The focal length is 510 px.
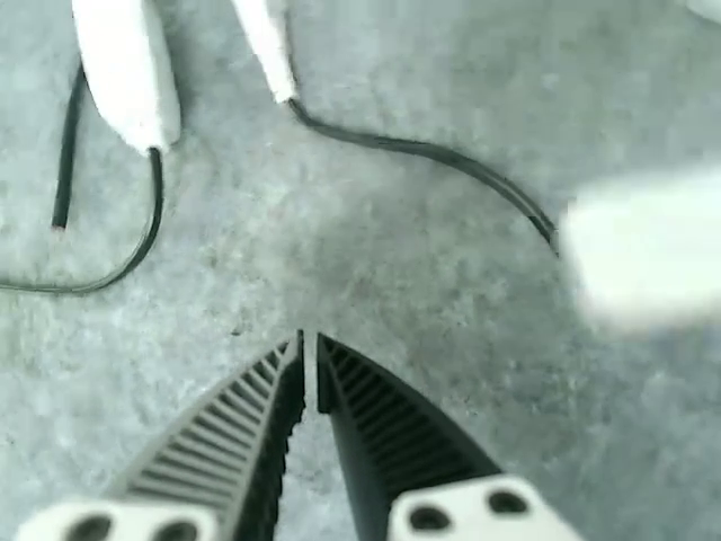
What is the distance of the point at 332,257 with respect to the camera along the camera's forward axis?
166 millimetres

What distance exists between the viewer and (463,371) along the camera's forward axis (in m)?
0.152

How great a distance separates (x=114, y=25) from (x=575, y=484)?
19.8cm

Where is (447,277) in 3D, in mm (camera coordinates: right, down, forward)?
(27, 2, 156)

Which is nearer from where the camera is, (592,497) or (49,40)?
(592,497)

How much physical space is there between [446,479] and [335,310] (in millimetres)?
87

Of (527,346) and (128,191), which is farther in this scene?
(128,191)

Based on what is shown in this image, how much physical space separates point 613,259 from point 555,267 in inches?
0.60

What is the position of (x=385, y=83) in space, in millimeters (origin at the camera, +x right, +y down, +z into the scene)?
(9, -62, 168)

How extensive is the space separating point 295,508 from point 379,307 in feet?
0.225

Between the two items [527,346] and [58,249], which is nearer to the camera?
[527,346]

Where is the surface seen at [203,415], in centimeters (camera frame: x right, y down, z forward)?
(-2.9, 2.7, 9.6)

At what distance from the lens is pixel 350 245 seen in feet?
0.542

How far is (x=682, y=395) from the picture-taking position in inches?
5.38

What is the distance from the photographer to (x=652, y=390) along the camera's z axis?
0.139m

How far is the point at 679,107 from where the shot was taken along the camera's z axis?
144 mm

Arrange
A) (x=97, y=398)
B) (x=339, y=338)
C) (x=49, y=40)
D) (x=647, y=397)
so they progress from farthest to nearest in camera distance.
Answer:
(x=49, y=40) > (x=97, y=398) > (x=339, y=338) > (x=647, y=397)

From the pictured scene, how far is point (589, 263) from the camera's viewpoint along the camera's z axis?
5.75 inches

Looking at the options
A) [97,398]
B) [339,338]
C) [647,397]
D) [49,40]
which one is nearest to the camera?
[647,397]

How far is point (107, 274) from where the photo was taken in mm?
188

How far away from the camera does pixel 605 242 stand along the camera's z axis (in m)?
0.146

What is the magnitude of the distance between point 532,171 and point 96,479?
0.180m

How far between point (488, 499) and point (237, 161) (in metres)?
0.141
